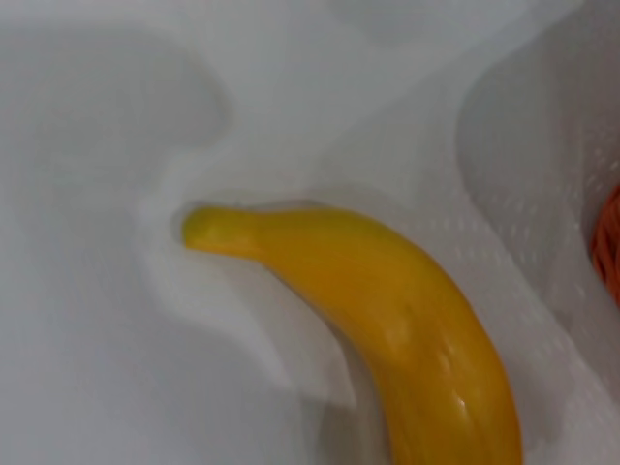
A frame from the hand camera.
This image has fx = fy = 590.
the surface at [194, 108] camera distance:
190 mm
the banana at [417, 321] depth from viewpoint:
169 mm
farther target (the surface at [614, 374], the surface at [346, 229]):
The surface at [614, 374]
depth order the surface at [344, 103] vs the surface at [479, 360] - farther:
The surface at [344, 103]
